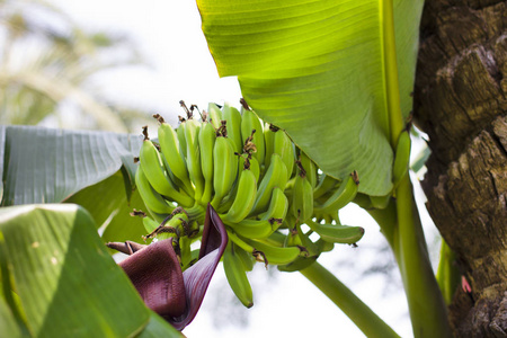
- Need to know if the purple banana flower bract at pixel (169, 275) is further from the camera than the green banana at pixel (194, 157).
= Nope
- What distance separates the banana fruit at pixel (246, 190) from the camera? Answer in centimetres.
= 118
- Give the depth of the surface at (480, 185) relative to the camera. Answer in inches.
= 51
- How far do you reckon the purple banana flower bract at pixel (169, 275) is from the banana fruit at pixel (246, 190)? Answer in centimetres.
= 23
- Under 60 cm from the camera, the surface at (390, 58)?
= Nope
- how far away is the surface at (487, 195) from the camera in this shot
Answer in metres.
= 1.29
